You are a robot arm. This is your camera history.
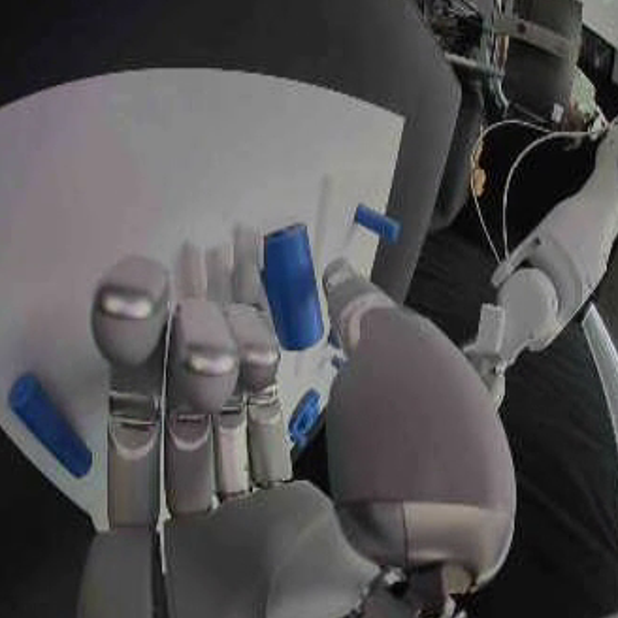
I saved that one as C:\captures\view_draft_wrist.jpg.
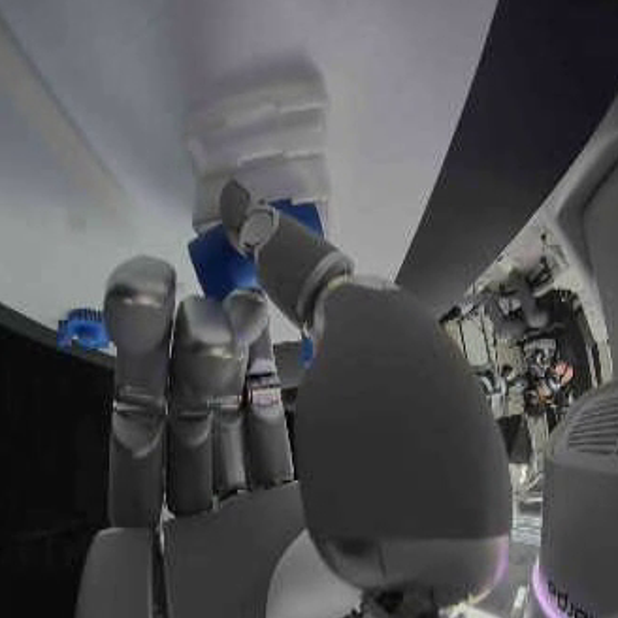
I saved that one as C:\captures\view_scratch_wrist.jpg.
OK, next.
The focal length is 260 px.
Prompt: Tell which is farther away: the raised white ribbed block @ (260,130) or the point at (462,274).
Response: point at (462,274)

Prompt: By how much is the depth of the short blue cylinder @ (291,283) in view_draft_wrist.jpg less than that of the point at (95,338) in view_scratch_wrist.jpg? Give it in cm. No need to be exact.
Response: 5

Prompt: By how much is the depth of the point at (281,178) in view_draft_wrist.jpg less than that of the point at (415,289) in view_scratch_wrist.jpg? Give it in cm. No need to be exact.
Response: 10

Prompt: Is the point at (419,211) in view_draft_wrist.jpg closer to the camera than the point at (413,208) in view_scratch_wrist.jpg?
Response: nope

